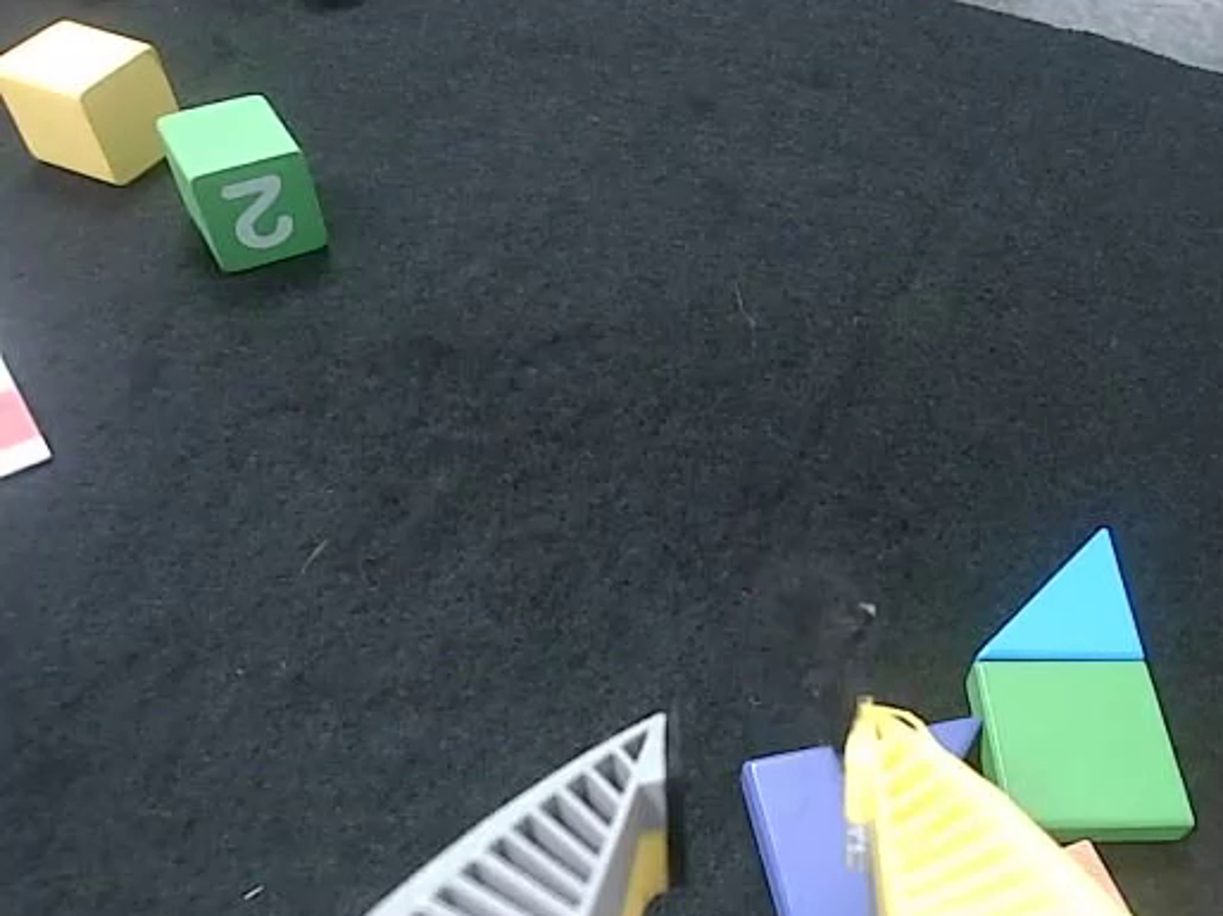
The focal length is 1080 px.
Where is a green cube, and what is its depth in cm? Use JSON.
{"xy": [246, 210], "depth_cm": 26.2}
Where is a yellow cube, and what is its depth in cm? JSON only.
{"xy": [89, 98], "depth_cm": 26.6}
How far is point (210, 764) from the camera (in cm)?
19.5
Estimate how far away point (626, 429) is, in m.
0.247
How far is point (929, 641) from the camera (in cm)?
21.9
